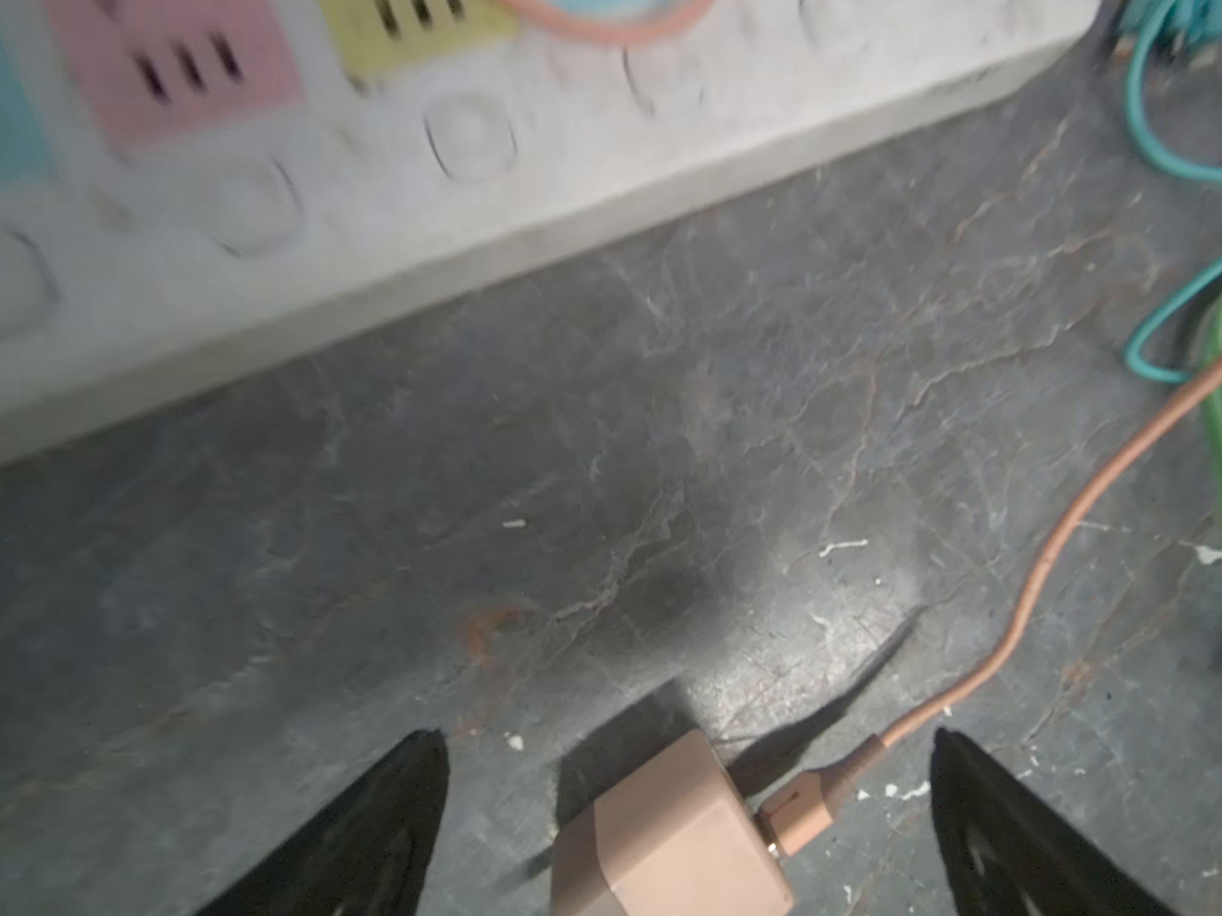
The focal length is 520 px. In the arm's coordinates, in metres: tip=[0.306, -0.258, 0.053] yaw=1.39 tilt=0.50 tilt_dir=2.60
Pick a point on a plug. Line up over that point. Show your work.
Plug: pixel (667, 831)
Where the gripper would land: (650, 656)
Offset right in the picture ≈ 0.001 m
Offset up in the picture ≈ -0.028 m
Picture right, in the arm's axes = (cos(yaw), sin(yaw)) = (cos(1.39), sin(1.39)) = (0.180, 0.984)
Picture up, in the arm's axes = (-sin(yaw), cos(yaw)) = (-0.984, 0.180)
Move = offset right · picture right + offset up · picture up = 0.001 · (0.180, 0.984) + (-0.028) · (-0.984, 0.180) = (0.028, -0.004) m
Goal = tip + move = (0.306, -0.258) + (0.028, -0.004) = (0.334, -0.262) m
Distance to move = √(0.028² + (-0.004)²) = 0.028 m
Lined up to begin with (within 0.02 m)? 0.028 ≥ 0.02, so no
